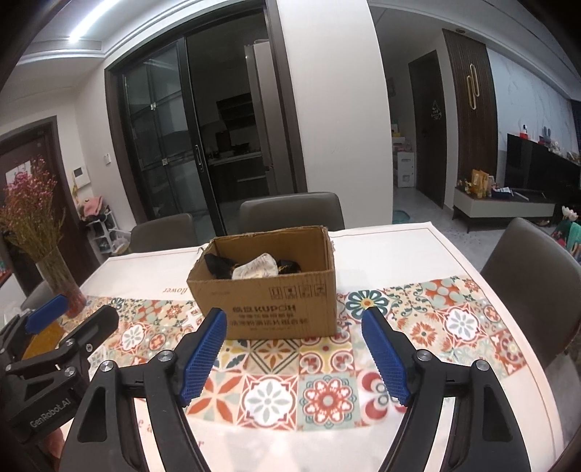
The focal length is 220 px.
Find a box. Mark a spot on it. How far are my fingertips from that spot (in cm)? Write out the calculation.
Where the fingertips would meet: at (295, 311), depth ~ 12.9 cm
Box: at (293, 305), depth ~ 33.3 cm
Ahead = object depth - fingertip depth = 33.3 - 12.9 = 20.4 cm
Right of the fingertips ~ -0.2 cm
Down from the fingertips ~ 4.7 cm
Straight-line distance = sqrt(ahead**2 + right**2 + down**2) = sqrt(20.4**2 + (-0.2)**2 + 4.7**2) = 20.9 cm
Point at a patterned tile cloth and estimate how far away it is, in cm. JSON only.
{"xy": [311, 384], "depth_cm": 30.3}
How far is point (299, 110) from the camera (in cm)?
119.1
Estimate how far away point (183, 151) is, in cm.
147.0
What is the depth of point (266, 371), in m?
0.334
